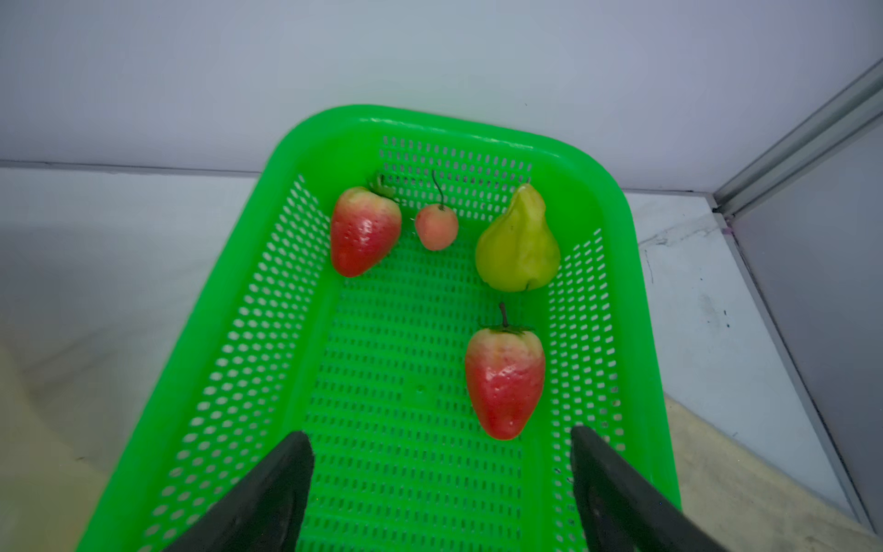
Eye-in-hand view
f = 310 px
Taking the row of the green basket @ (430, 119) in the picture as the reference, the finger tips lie below it.
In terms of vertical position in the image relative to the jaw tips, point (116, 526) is further down.
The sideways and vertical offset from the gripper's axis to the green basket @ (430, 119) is 0.2 cm to the left and 7.4 cm up.
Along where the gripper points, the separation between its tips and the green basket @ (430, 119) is 21.5 cm.
